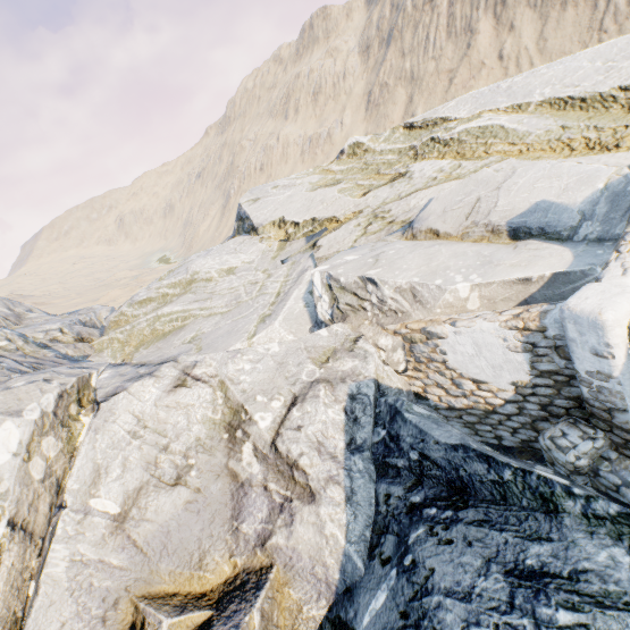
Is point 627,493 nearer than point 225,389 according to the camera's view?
Yes

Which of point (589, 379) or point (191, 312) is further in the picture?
point (191, 312)

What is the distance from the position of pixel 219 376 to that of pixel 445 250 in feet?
17.3

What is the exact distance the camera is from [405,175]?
12.8m

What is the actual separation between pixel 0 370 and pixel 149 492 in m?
5.83

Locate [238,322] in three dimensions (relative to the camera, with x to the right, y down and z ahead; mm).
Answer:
(-2218, 238, 10793)

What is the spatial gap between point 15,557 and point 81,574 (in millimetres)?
1272

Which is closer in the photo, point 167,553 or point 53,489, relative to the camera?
point 167,553

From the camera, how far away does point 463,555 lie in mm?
4019

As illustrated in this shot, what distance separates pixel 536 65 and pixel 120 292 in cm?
5573

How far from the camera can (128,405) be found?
6.34 metres

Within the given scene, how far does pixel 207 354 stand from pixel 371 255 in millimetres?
3976

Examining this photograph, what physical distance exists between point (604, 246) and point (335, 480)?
6.67 m

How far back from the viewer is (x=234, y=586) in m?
5.16

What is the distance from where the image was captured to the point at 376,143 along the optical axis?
15.5 metres

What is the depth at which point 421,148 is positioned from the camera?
45.7 ft

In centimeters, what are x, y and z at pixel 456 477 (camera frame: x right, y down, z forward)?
(190, 217, 473)

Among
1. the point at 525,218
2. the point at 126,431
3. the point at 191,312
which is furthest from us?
the point at 191,312

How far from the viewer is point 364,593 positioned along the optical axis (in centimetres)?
448

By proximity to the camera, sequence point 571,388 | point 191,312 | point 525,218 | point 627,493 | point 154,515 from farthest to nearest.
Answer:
point 191,312 → point 525,218 → point 154,515 → point 571,388 → point 627,493

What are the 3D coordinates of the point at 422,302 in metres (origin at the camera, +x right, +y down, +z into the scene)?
(2.03, -0.23, 6.74)

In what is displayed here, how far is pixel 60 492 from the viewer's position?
7.10m

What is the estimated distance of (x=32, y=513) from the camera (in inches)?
242
